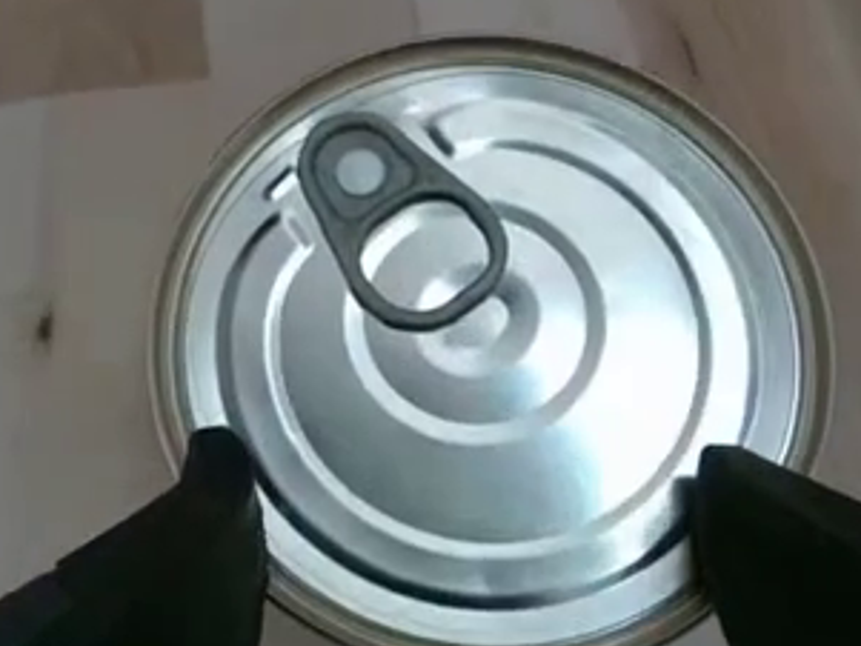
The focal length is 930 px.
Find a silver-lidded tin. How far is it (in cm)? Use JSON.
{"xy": [479, 444], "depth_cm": 10.5}
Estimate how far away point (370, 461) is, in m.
0.10
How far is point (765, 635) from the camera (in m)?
0.09
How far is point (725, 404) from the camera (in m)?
0.11
